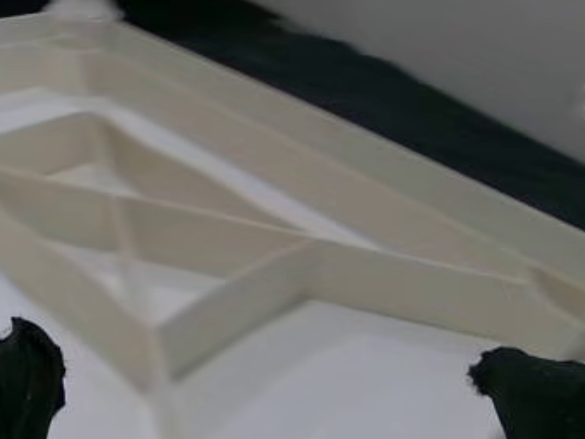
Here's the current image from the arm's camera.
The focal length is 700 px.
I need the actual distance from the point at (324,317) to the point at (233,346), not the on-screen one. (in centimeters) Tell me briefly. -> About 5.2 centimetres.
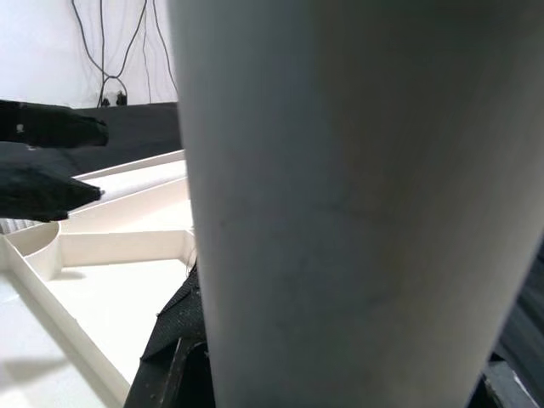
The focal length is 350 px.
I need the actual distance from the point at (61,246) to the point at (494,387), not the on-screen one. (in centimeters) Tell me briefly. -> About 31.4 centimetres.
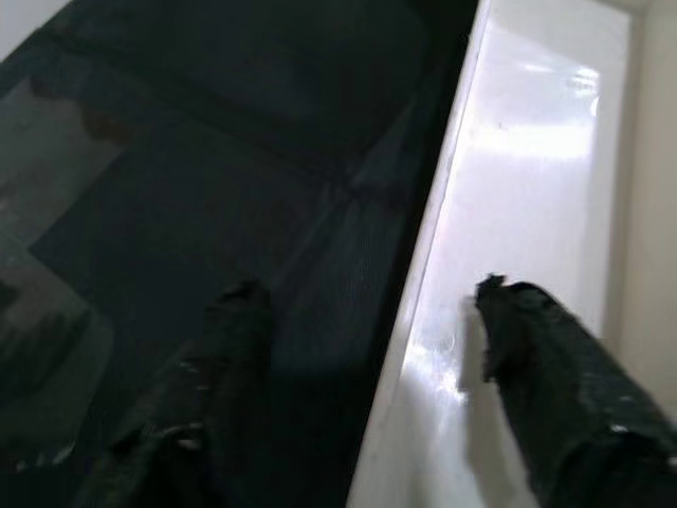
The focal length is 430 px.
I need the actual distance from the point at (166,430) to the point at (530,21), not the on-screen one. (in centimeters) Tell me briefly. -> About 21.7 centimetres.
